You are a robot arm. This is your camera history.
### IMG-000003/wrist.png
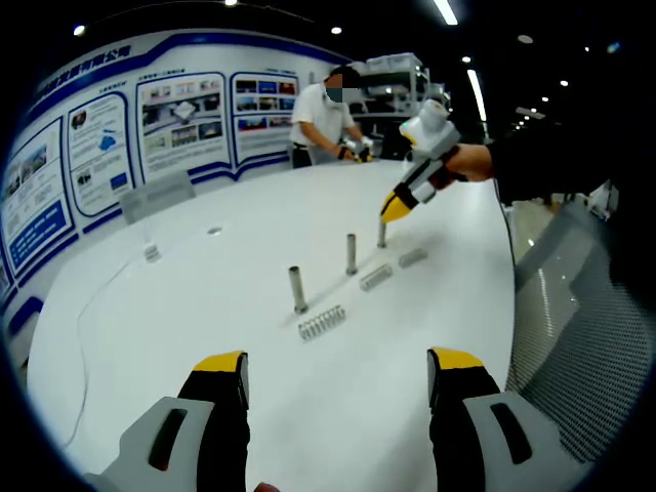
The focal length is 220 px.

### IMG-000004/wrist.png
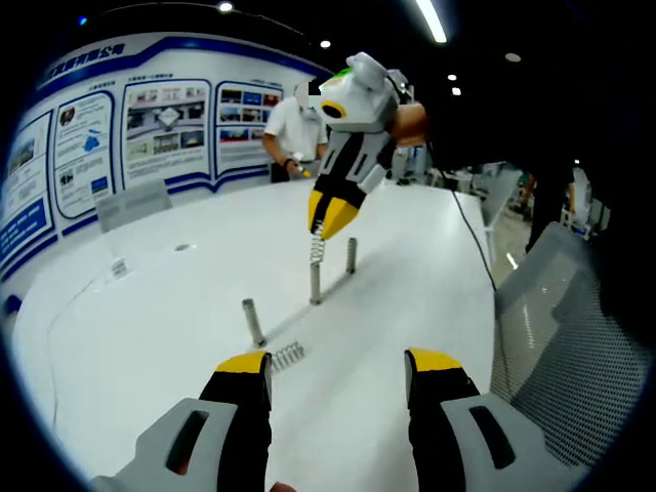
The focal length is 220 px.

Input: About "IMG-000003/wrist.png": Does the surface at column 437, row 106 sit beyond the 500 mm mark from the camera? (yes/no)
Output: No.
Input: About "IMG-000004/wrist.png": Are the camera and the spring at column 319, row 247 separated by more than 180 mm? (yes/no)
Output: Yes.
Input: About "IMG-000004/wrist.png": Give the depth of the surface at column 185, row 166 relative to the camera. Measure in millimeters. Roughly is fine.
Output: 1664 mm.
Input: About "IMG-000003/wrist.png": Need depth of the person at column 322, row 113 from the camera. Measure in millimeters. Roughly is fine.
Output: 1262 mm.
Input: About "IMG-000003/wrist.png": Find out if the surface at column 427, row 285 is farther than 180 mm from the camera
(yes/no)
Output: Yes.
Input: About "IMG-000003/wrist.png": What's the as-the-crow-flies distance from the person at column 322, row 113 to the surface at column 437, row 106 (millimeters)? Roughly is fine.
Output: 1300 mm.
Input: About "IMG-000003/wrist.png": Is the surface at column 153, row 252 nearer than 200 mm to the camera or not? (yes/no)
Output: No.
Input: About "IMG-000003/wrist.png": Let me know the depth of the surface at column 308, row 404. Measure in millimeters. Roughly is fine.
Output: 146 mm.
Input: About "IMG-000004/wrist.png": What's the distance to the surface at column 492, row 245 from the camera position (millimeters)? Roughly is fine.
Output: 734 mm.
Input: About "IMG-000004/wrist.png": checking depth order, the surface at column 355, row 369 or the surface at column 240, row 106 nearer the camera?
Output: The surface at column 355, row 369.
